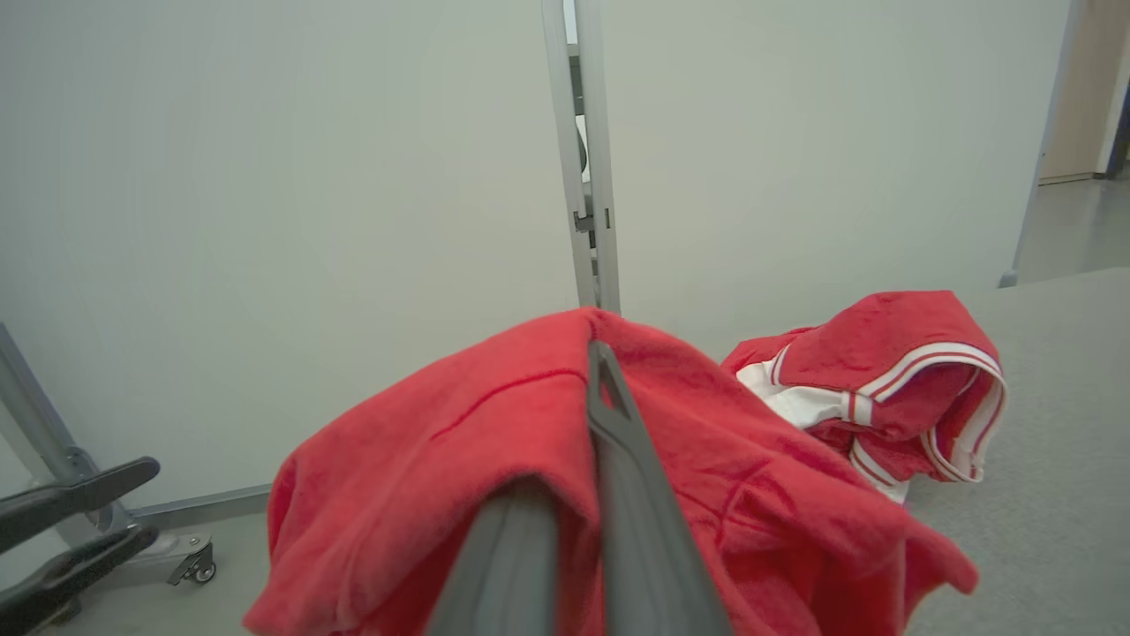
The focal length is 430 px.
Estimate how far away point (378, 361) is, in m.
0.768
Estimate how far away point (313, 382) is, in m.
0.762
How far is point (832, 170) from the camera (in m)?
0.772
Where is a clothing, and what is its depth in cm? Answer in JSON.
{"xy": [885, 381], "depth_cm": 26.5}
